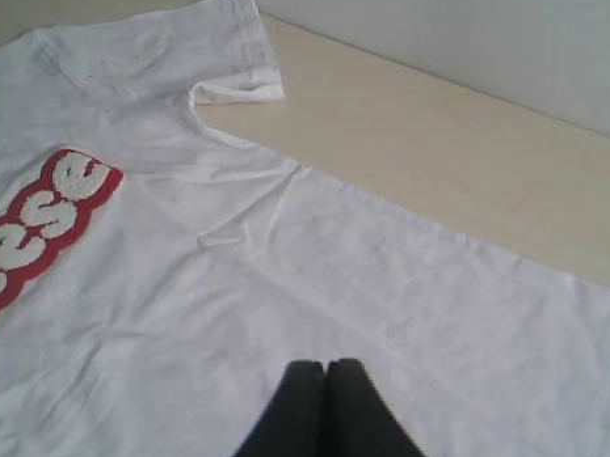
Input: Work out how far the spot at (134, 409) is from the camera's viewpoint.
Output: Measured from the camera, the spot at (134, 409) is 410 millimetres away.
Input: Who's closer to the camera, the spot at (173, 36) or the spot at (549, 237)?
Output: Checking the spot at (173, 36) against the spot at (549, 237), the one with less depth is the spot at (549, 237).
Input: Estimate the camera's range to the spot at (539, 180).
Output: The range from the camera to the spot at (539, 180) is 514 millimetres.
